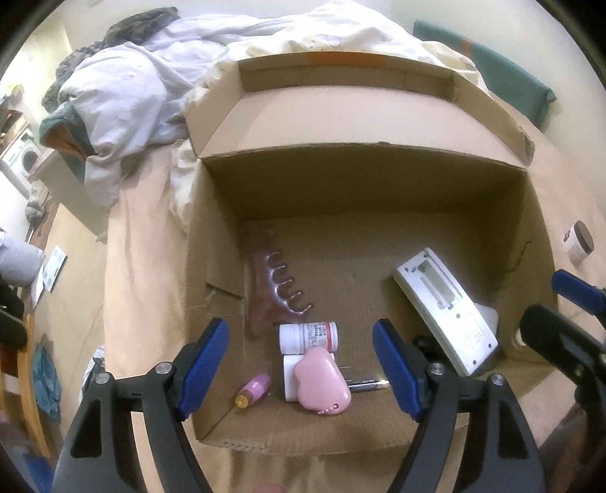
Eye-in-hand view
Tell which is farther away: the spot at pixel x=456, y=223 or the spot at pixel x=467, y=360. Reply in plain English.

For the spot at pixel x=456, y=223 versus the spot at pixel x=467, y=360, the deeper object is the spot at pixel x=456, y=223.

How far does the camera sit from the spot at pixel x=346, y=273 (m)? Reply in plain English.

In camera coordinates, the spot at pixel x=346, y=273 has a depth of 0.217 m.

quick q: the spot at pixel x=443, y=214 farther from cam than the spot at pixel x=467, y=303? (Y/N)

Y.

